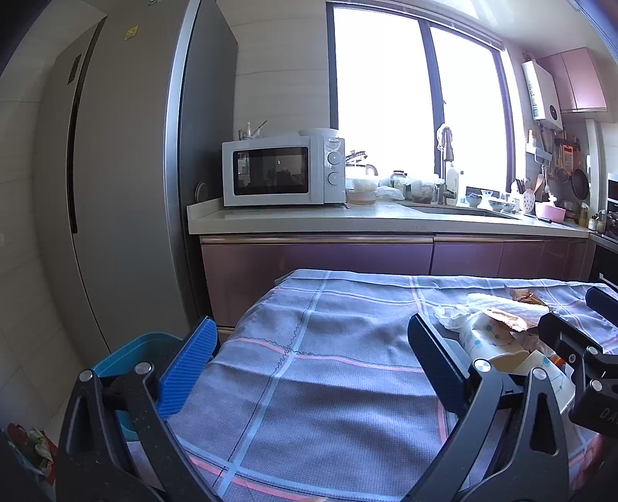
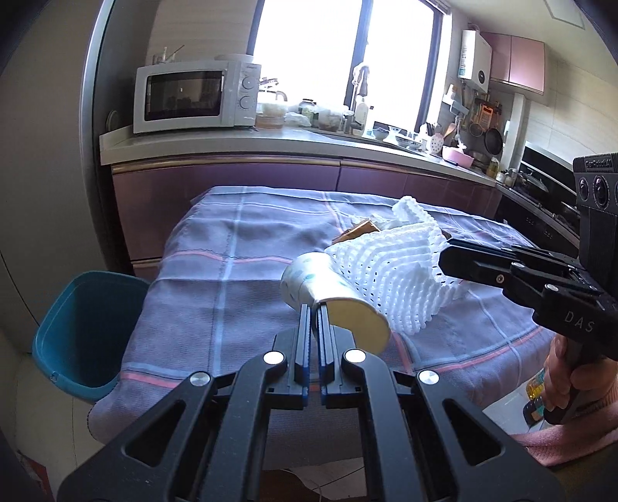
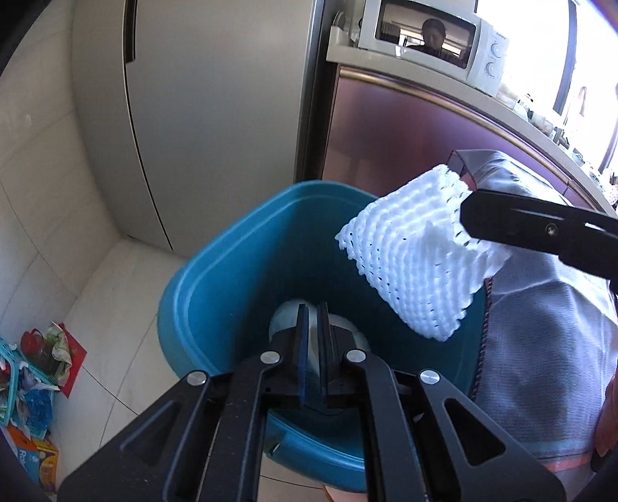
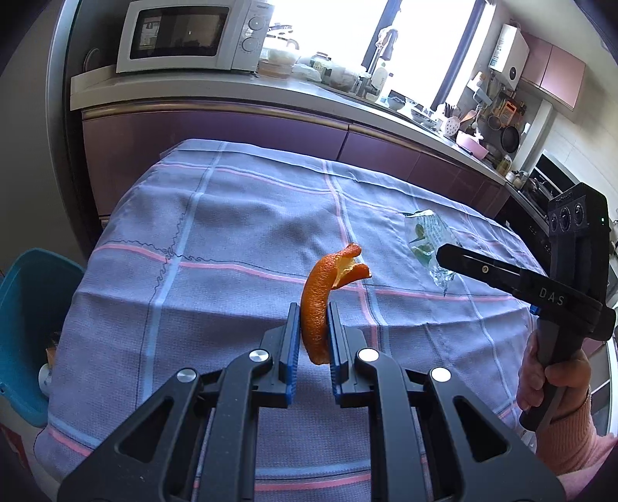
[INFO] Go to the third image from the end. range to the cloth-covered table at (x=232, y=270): 10 inches
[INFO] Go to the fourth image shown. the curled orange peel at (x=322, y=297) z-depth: 5 inches
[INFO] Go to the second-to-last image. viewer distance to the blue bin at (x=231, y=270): 7 inches
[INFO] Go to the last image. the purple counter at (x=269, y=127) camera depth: 21 inches
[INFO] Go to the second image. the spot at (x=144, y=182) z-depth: 21 inches
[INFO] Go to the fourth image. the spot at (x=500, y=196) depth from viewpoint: 48 inches
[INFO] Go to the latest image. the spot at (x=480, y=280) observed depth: 5 inches
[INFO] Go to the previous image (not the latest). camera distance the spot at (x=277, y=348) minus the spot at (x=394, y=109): -13 inches
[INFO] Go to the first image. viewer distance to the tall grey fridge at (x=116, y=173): 19 inches
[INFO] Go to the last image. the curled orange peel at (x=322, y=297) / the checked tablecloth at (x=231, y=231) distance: 5 inches
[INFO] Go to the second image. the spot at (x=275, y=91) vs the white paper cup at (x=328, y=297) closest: The white paper cup at (x=328, y=297)
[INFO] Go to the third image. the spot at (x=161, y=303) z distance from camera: 4 inches
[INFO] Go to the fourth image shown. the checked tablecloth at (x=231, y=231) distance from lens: 8 inches
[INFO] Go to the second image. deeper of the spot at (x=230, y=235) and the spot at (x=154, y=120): The spot at (x=154, y=120)
